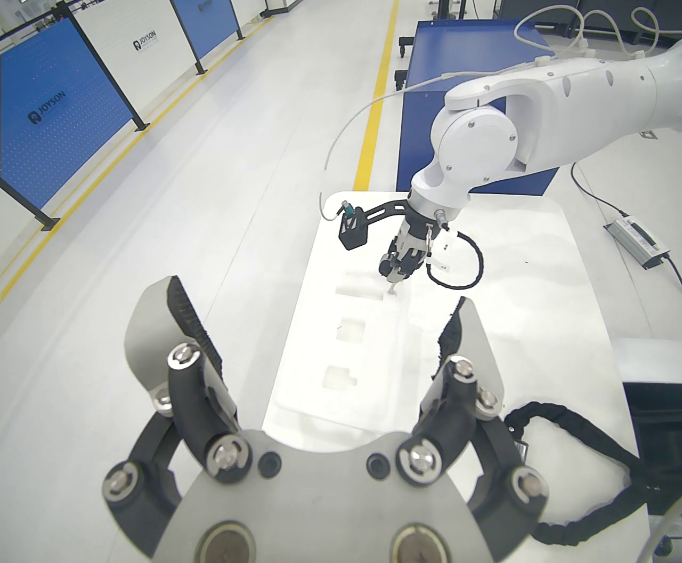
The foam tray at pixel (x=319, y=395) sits 0.42 metres from the camera.
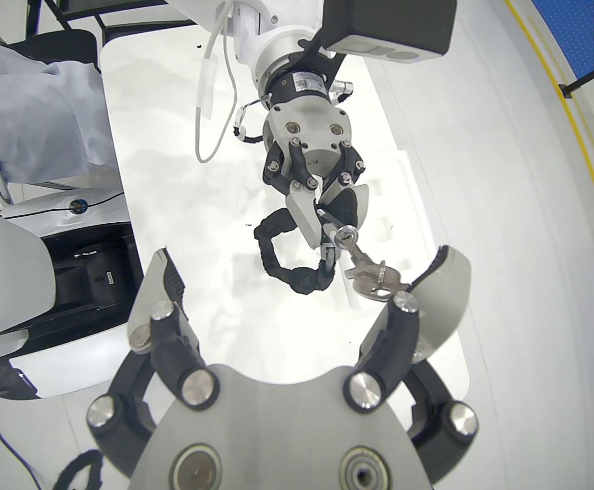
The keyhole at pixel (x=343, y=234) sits 0.16 metres from the camera.
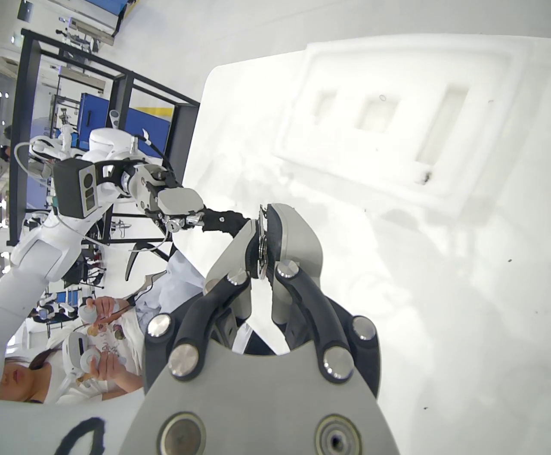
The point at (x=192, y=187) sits 0.67 metres from the camera.
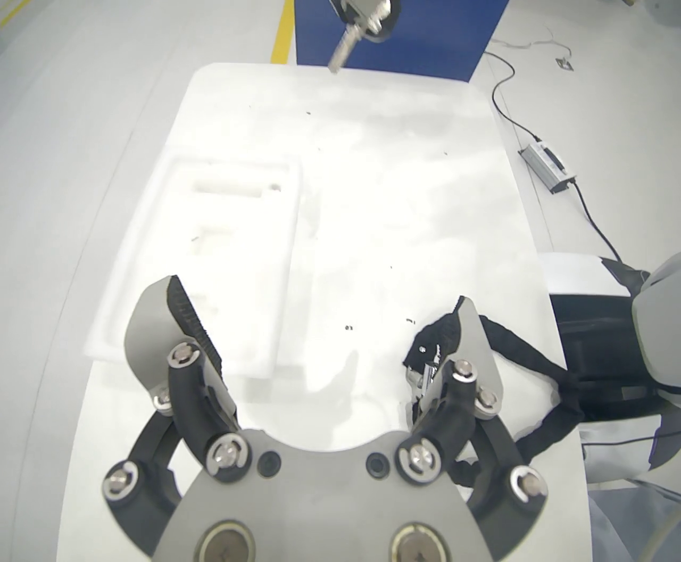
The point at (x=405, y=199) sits 0.40 metres from the camera.
